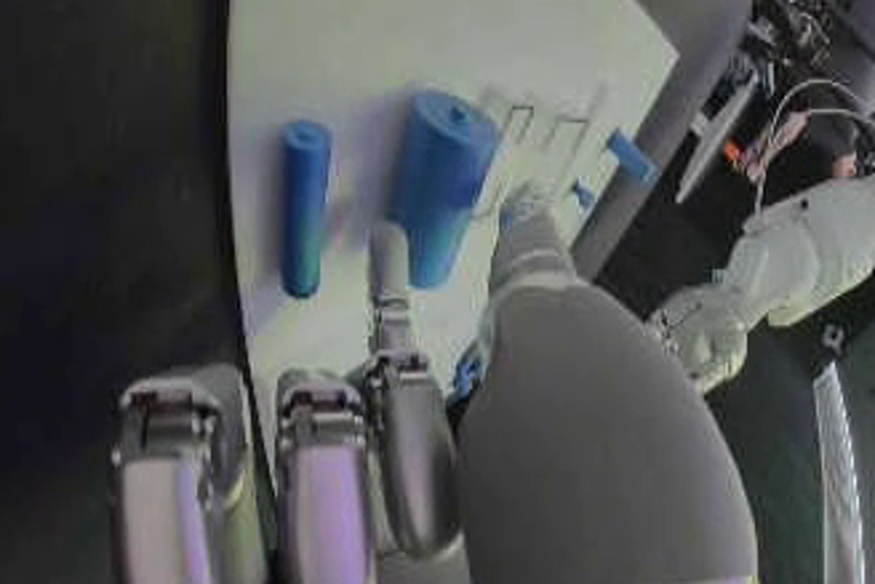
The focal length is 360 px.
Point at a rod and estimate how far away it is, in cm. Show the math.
Location: (300, 206)
Endpoints: (305, 121), (305, 297)
Apparent size = 297 - 121 = 176 px
True size ≈ 4.8 cm
Depth = focal length × true size / apparent size = 360 × 4.8 / 176 = 9.8 cm
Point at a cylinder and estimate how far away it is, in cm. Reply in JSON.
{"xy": [441, 182], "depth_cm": 12.6}
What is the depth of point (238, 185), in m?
0.09
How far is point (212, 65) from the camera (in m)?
0.07
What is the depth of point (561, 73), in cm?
17.5
